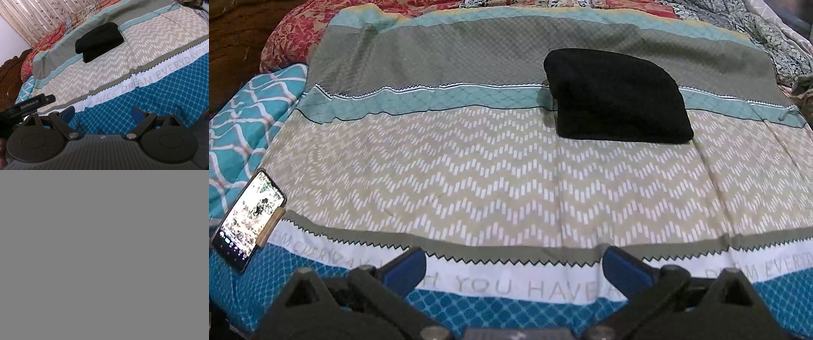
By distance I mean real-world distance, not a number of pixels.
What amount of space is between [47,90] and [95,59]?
1.168 feet

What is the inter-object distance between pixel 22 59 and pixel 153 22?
54.24 inches

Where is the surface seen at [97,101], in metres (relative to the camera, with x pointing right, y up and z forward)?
(-0.014, -0.049, 0.250)

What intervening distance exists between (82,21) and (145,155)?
0.924m

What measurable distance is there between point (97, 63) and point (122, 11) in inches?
16.81

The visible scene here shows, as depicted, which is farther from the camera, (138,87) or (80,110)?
(80,110)

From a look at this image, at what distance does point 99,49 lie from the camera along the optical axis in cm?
38.2

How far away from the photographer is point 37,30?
3.365ft

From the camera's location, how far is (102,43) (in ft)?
1.186

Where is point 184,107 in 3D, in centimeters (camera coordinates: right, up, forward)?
(14.2, -4.3, 11.9)

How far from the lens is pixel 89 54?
1.315ft

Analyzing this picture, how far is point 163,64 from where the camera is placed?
0.622 ft

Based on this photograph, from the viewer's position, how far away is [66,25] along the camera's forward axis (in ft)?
2.867

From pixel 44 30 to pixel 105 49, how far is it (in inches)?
49.87

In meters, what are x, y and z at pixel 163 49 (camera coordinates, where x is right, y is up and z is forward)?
(0.159, 0.088, 0.208)

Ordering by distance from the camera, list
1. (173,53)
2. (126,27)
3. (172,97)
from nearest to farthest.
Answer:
(172,97)
(173,53)
(126,27)

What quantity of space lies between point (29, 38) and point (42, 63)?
2.757ft

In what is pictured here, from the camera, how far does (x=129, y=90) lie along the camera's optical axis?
21.1 cm

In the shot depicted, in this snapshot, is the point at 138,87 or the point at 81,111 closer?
the point at 138,87

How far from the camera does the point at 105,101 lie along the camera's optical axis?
237 mm

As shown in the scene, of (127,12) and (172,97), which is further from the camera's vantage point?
(127,12)

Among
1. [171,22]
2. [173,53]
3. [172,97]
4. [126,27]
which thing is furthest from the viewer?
[126,27]

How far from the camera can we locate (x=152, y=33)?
0.871 ft
